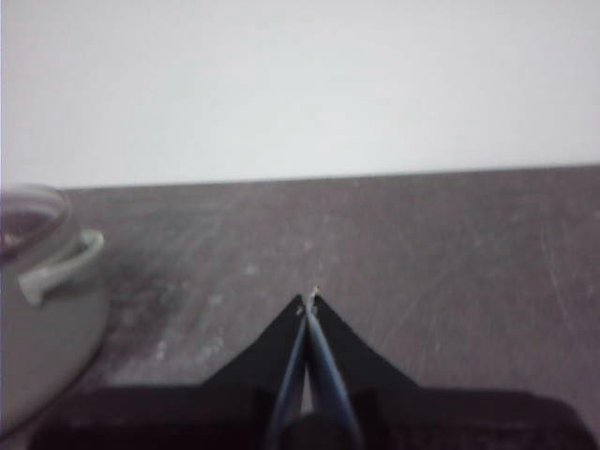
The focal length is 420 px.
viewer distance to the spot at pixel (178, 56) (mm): 742
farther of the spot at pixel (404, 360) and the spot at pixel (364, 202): spot at pixel (364, 202)
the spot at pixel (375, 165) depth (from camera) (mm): 779
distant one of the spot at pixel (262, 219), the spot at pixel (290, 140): spot at pixel (290, 140)
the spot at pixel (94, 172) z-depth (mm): 865
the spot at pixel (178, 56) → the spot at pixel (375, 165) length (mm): 398
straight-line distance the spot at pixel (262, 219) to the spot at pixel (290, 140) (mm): 212
